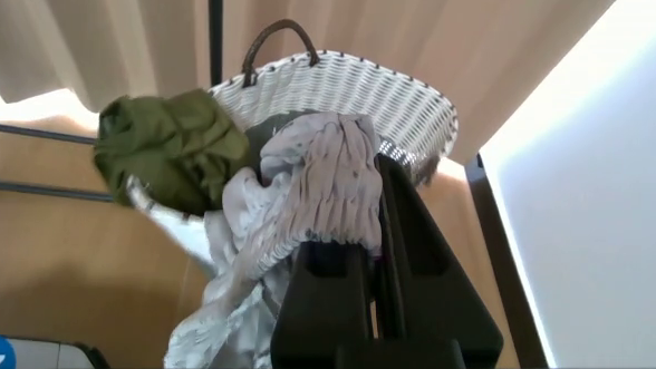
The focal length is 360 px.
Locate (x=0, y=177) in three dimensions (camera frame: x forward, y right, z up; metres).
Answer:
(0.776, -0.694, 0.015)

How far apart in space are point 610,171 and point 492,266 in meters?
0.41

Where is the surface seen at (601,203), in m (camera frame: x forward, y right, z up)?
(0.747, 0.578, -0.040)

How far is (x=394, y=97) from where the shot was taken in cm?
67.5

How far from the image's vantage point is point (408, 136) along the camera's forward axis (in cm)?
70.2

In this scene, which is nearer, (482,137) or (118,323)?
(118,323)

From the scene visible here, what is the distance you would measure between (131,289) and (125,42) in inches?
22.12

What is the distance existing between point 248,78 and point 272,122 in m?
0.15

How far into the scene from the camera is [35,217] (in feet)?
2.48

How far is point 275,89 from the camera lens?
61.9 cm

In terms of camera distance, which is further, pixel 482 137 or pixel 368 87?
pixel 482 137

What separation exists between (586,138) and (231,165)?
0.76 metres

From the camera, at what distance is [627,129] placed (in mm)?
697

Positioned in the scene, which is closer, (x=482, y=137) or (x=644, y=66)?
(x=644, y=66)

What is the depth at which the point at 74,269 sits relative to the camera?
72.8 cm

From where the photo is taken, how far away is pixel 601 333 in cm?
74.6

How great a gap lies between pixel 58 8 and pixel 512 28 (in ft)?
3.20

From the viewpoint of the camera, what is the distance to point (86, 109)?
2.962 ft

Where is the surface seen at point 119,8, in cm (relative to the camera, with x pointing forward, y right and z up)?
(77.6, -44.6, 37.9)

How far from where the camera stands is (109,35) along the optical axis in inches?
32.43

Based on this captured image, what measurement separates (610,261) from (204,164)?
80.6 cm
